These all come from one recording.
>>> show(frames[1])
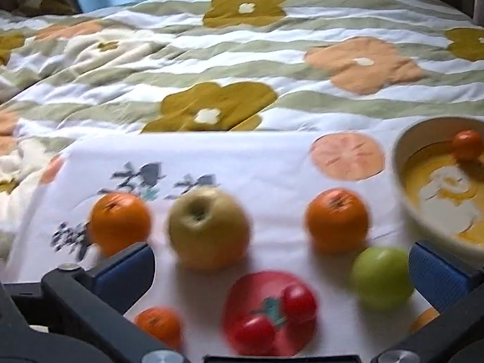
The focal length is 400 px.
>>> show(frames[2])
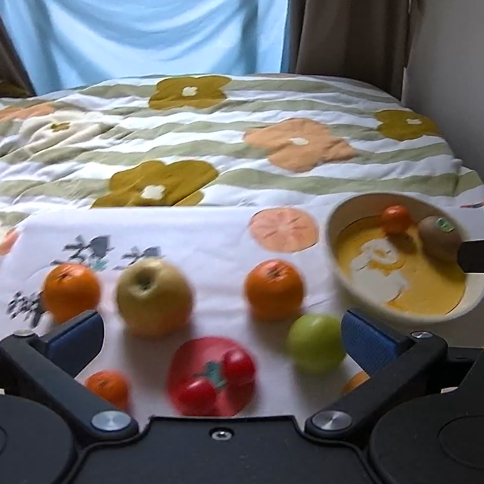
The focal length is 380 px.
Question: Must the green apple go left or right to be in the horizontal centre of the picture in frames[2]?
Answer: Left.

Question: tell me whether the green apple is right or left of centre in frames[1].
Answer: Right.

